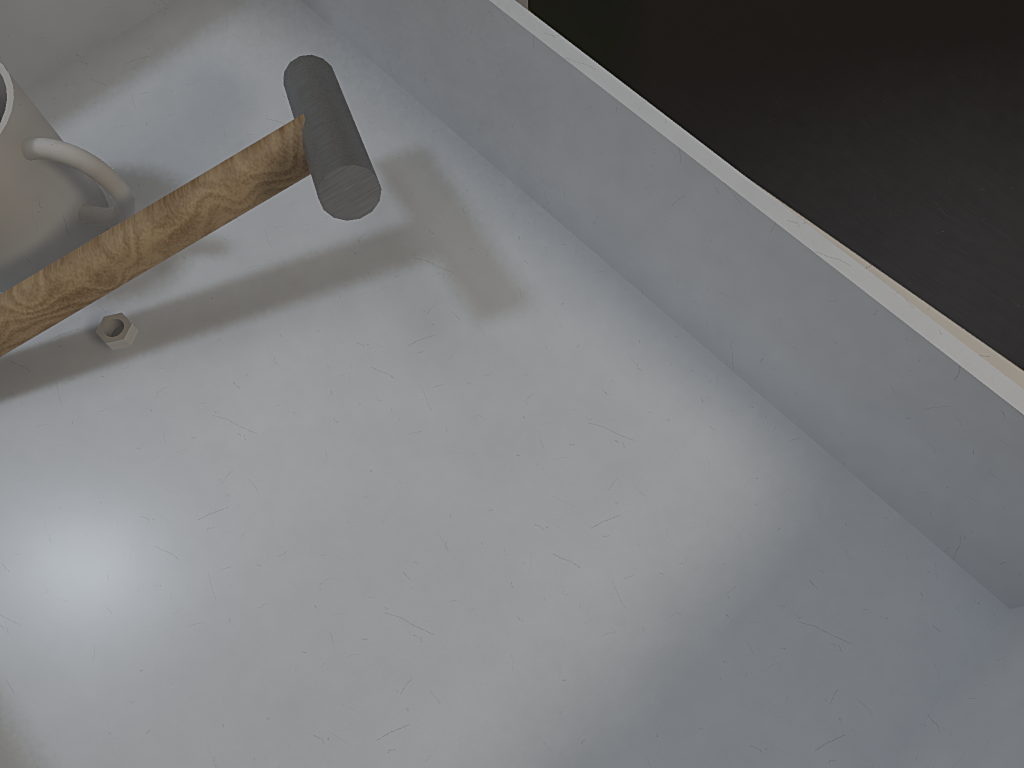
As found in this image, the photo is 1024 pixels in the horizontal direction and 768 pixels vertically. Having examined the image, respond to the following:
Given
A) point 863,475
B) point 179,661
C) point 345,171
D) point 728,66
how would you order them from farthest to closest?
point 728,66 > point 863,475 > point 179,661 > point 345,171

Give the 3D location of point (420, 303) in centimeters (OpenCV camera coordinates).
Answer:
(-4.9, -4.3, 42.7)

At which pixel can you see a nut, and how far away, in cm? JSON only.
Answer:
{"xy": [111, 326], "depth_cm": 41.9}

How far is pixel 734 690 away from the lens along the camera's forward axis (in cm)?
35.2

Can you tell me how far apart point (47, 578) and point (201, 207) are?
0.188 metres

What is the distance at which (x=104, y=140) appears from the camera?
47.0cm

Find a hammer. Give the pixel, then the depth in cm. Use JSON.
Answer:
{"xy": [210, 204], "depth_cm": 36.8}

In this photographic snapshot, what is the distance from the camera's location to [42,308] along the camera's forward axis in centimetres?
37.6

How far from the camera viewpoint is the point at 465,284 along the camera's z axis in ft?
1.416

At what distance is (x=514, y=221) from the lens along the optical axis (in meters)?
0.447

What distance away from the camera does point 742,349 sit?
0.389 m

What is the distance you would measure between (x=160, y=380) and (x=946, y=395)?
1.190 ft

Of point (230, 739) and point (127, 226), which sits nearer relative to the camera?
point (230, 739)

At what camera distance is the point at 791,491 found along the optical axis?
0.387 metres

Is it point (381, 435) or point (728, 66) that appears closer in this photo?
point (381, 435)

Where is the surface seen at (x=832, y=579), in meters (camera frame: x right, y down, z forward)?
(0.149, 0.091, 0.370)

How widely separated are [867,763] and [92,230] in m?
0.462

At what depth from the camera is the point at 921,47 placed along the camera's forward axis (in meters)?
1.643

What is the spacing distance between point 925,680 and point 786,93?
4.865ft
